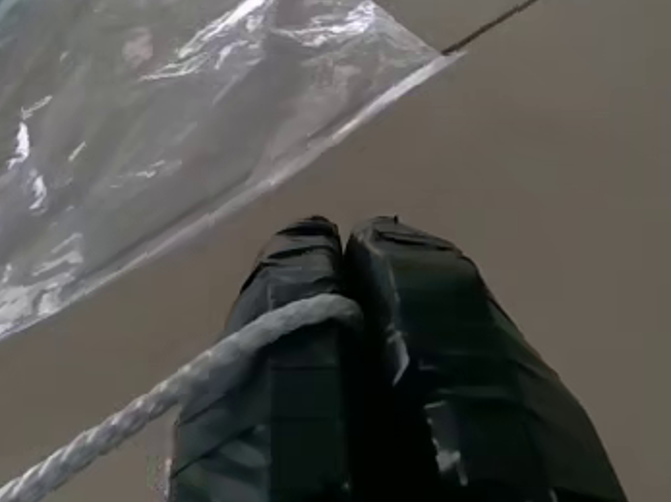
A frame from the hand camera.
viewer distance to pixel <333, 302> (inches)	2.8
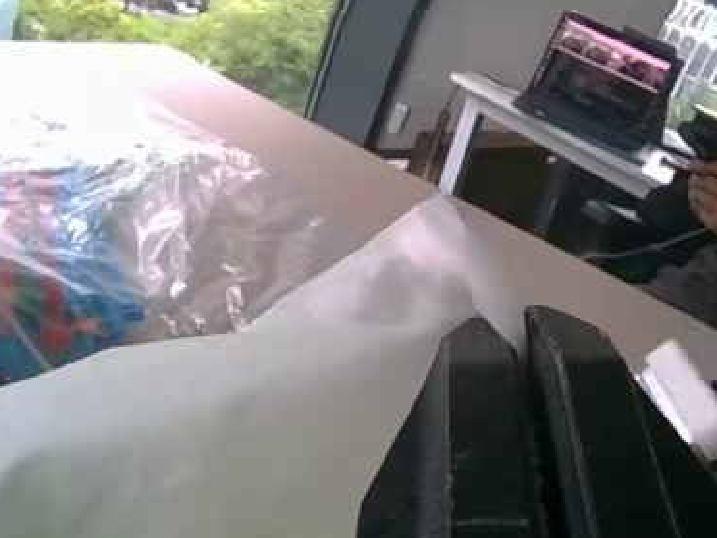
viewer distance to pixel <581, 523> (inches)	2.3
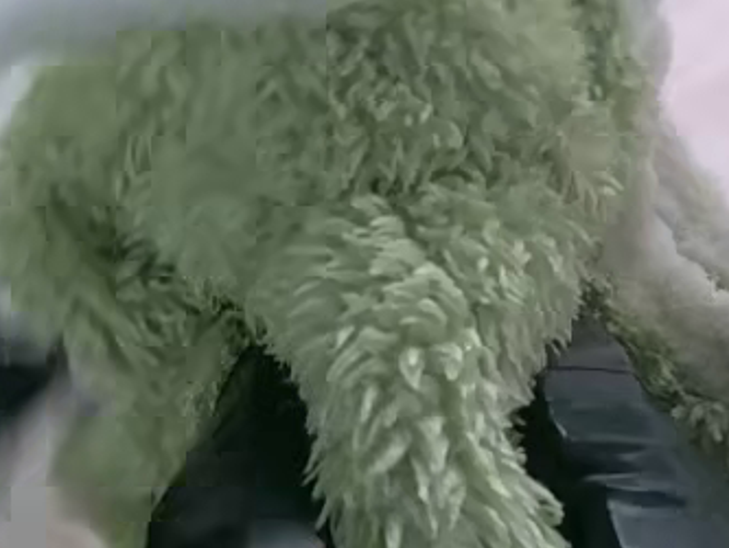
viewer distance to pixel <660, 356> (inches)	3.3
